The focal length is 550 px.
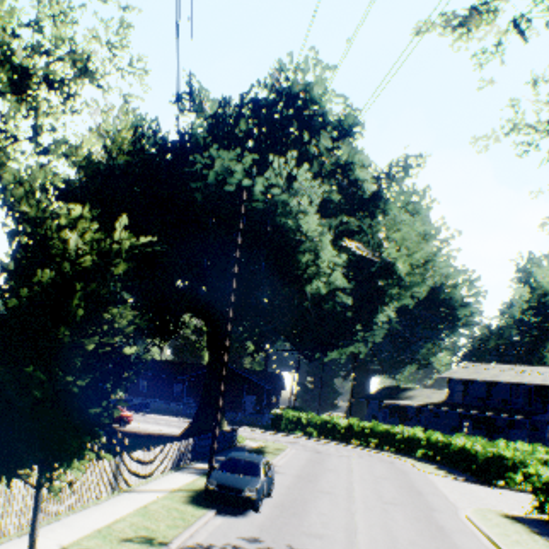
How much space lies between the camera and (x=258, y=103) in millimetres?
40064

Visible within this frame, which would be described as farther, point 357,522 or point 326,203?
point 326,203

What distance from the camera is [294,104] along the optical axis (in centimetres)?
4202

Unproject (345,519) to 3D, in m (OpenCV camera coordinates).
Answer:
(2.41, 8.60, 18.81)

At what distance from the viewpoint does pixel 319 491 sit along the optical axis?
77.4 feet

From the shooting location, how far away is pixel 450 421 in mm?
63080

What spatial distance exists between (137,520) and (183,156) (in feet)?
105

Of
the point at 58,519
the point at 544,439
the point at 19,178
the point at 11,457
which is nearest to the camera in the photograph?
the point at 11,457

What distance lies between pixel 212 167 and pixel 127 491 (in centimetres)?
2156

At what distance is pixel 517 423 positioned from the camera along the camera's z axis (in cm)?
5873

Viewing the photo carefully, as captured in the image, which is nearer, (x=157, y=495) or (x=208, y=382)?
(x=157, y=495)

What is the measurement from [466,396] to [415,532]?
47467mm

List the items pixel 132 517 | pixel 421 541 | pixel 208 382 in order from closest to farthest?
pixel 132 517
pixel 421 541
pixel 208 382

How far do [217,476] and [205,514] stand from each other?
1958 mm

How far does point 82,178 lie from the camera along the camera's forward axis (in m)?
32.7

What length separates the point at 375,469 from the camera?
34.4 metres

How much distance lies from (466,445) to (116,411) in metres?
35.2

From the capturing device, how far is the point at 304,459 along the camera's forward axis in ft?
114

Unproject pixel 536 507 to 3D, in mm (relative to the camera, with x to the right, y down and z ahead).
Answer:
(11194, 10245, 24716)

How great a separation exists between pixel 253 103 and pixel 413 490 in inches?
1055

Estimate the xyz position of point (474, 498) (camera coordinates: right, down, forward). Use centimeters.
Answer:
(973, 1121, 2772)

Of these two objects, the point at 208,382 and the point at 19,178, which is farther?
the point at 208,382

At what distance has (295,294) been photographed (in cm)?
3310
